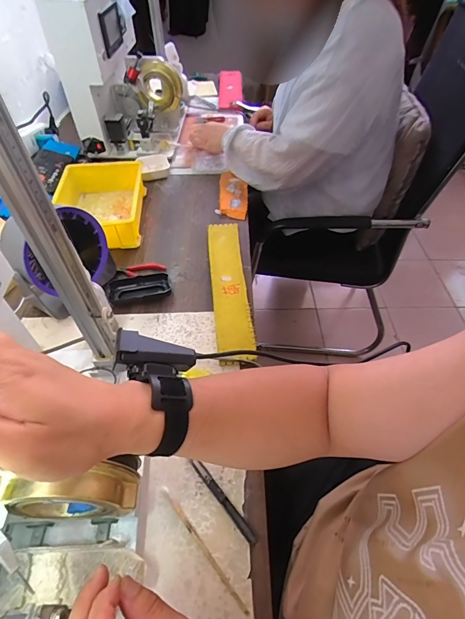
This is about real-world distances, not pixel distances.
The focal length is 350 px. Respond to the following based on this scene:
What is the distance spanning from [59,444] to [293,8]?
0.847 m

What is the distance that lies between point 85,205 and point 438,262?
1.605m

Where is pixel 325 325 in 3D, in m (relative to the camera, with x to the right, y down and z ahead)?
(0.418, 0.074, 1.552)

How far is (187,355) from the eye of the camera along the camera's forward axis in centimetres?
33.3

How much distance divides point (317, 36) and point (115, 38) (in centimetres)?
49.9

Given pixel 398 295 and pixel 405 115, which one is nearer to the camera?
pixel 405 115

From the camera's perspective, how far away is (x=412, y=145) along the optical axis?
84.7 cm

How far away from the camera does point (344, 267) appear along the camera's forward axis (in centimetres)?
105.0

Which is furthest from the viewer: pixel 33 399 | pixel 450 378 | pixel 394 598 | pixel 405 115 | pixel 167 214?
pixel 405 115

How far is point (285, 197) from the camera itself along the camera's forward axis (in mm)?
883

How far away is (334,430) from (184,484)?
8.68 inches

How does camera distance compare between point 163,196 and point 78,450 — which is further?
point 163,196

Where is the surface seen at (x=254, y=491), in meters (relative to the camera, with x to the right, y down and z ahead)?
(0.028, 0.230, 0.437)

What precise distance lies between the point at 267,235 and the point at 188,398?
724mm

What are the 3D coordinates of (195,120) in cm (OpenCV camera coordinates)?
(-11.2, -56.8, 104.1)

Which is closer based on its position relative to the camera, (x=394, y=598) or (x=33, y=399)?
(x=33, y=399)

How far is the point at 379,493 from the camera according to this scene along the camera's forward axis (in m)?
0.378

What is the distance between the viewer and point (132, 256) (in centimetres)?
73.1

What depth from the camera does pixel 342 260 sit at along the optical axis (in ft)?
3.415

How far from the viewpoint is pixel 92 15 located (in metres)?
0.702

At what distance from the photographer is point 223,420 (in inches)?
11.79

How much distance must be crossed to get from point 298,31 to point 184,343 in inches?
25.91

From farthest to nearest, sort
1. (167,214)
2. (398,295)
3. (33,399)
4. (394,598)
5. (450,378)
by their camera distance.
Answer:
(398,295) > (167,214) > (394,598) > (450,378) > (33,399)
